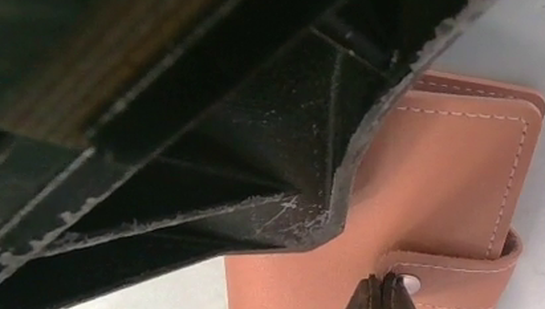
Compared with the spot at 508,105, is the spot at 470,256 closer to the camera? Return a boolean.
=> False
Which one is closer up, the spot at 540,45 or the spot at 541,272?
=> spot at 540,45
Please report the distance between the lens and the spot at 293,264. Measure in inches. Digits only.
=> 6.1
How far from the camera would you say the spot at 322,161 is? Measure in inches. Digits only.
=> 3.5
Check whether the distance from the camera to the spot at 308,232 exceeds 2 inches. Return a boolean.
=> True
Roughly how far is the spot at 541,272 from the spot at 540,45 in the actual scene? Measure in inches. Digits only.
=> 3.1
